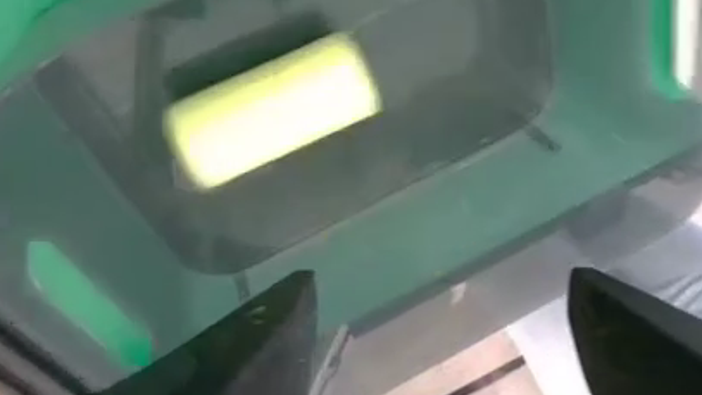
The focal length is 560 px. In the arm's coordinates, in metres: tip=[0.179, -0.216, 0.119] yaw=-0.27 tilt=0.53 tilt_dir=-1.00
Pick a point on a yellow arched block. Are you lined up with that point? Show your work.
Yellow arched block: pixel (238, 125)
Spot straight below the gripper: (305, 90)
Offset right in the image: about -0.022 m
Offset up in the image: about -0.007 m
Image right, in the arm's axes = (cos(yaw), sin(yaw)) = (cos(-0.27), sin(-0.27)) = (0.964, -0.267)
Image up, in the arm's axes = (-sin(yaw), cos(yaw)) = (0.267, 0.964)
Move = offset right * image right + offset up * image up = -0.022 * (0.964, -0.267) + (-0.007) * (0.267, 0.964) = (-0.023, -0.001) m
New position = tip + move = (0.179, -0.216) + (-0.023, -0.001) = (0.156, -0.217) m
Length of the move = sqrt((-0.023)^2 + (-0.001)^2) = 0.023 m
Lined up (within 0.02 m)? 0.023 >= 0.02, so no
